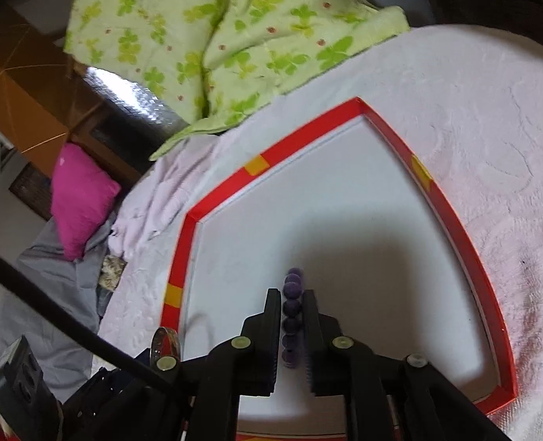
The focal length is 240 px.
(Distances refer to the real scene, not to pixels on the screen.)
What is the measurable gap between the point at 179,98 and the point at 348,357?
85.4cm

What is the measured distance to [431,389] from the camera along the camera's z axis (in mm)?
50

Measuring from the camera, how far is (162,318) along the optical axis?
0.226 m

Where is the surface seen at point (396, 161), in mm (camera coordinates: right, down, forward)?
(99, -49, 172)

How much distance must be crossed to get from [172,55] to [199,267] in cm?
71.7

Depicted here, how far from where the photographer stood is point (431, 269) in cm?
11.5

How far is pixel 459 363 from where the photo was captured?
77 millimetres

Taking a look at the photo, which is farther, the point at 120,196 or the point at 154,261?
the point at 120,196

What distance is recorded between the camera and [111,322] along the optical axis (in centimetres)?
47.3

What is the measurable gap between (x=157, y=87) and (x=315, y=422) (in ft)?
3.129

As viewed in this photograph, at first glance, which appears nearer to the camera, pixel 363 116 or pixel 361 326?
pixel 361 326

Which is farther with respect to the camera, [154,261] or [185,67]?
[185,67]

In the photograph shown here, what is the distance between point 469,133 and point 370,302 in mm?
162

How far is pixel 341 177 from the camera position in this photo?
20.1 cm

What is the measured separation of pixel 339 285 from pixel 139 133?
1093mm

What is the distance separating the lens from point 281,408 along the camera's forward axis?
4.83 inches

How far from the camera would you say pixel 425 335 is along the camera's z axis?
9.8 centimetres

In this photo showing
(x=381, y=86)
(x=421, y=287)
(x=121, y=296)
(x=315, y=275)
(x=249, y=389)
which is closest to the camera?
(x=249, y=389)

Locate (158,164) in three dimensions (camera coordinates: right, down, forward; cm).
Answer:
(-26.7, -13.3, 51.5)

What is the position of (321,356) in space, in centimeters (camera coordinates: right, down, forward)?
(1.7, 4.8, 7.4)

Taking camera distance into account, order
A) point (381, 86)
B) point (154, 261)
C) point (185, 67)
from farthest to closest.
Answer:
1. point (185, 67)
2. point (154, 261)
3. point (381, 86)

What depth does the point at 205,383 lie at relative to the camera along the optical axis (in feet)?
0.197

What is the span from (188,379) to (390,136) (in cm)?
20.2
